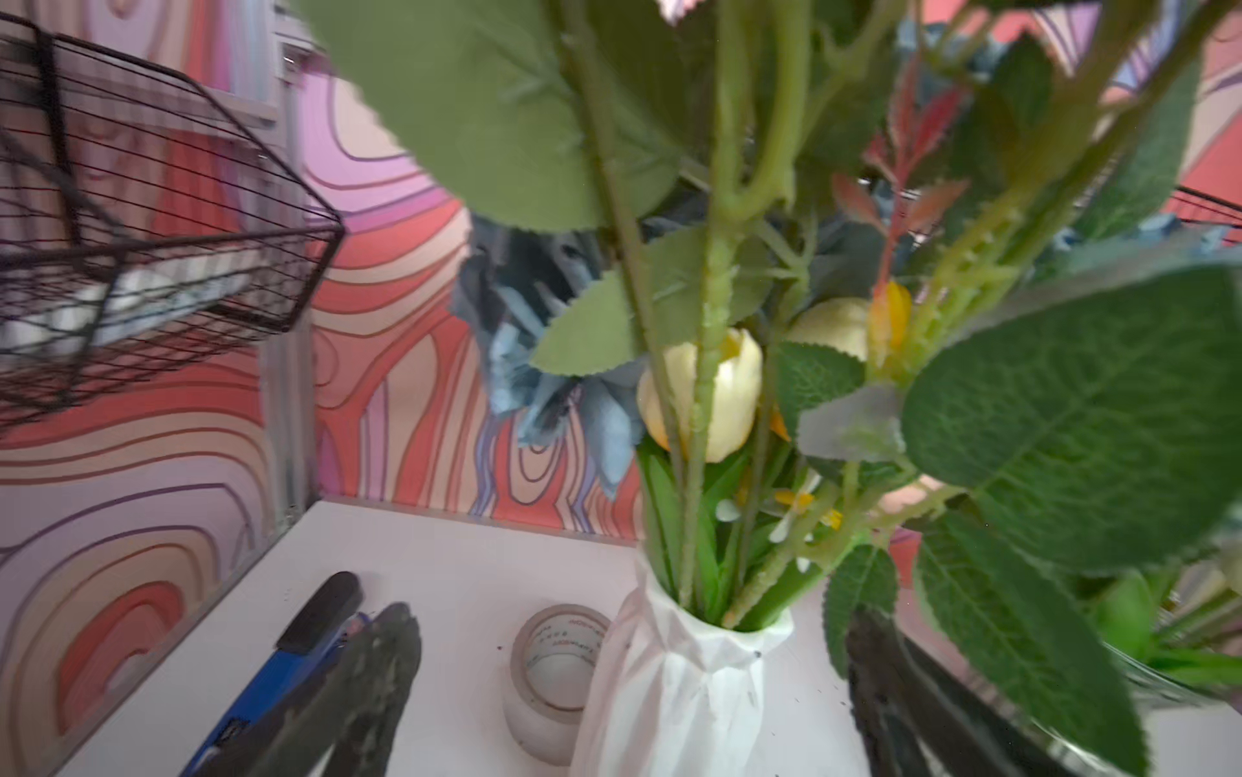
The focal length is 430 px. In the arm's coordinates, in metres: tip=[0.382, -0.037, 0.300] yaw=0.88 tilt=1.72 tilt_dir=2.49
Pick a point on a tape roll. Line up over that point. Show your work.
Tape roll: at (558, 665)
Spot straight below the gripper: (623, 628)
Error right in the image ≈ 0.001 m
Error up in the image ≈ 0.218 m (as if seen from straight overhead; perspective puts the point's pixel below the landing spot)
Image right, in the arm's axes = (cos(yaw), sin(yaw)) = (cos(0.88), sin(0.88)) = (0.637, 0.771)
Image up, in the arm's axes = (-sin(yaw), cos(yaw)) = (-0.771, 0.637)
Move = error right * image right + error up * image up = 0.001 * (0.637, 0.771) + 0.218 * (-0.771, 0.637) = (-0.167, 0.140) m
Goal = tip + move = (0.382, -0.037) + (-0.167, 0.140) = (0.215, 0.103) m
Distance to move = sqrt((-0.167)^2 + 0.140^2) = 0.218 m
Lined up before moving (within 0.02 m)? 0.218 >= 0.02, so no
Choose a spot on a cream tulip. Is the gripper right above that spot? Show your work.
Cream tulip: at (726, 397)
Spot straight below the gripper: (623, 628)
Error right in the image ≈ 0.018 m
Error up in the image ≈ 0.030 m
Image right, in the arm's axes = (cos(yaw), sin(yaw)) = (cos(0.88), sin(0.88)) = (0.637, 0.771)
Image up, in the arm's axes = (-sin(yaw), cos(yaw)) = (-0.771, 0.637)
Move = error right * image right + error up * image up = 0.018 * (0.637, 0.771) + 0.030 * (-0.771, 0.637) = (-0.012, 0.033) m
Goal = tip + move = (0.382, -0.037) + (-0.012, 0.033) = (0.370, -0.004) m
Distance to move = sqrt((-0.012)^2 + 0.033^2) = 0.035 m
Lined up (within 0.02 m)? 0.035 >= 0.02, so no
